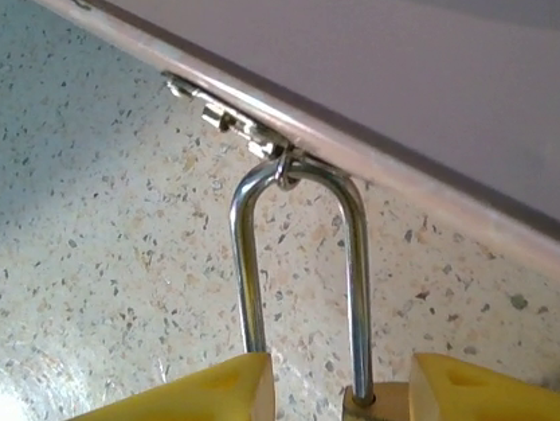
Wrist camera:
the spot at (173,410) depth (inches)	3
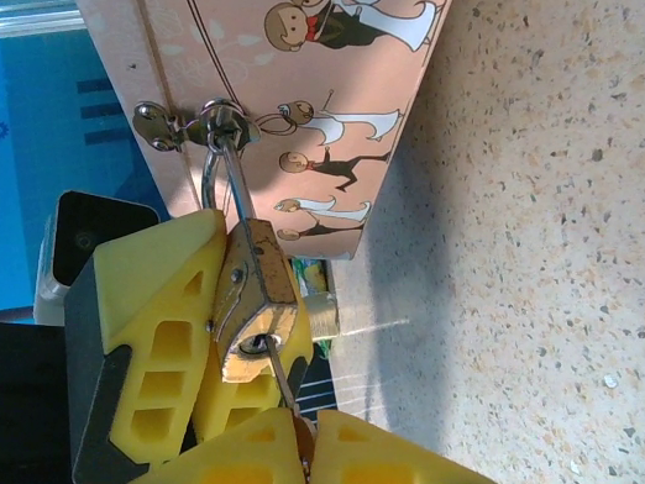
the tin at (337,43) depth (inches)	5
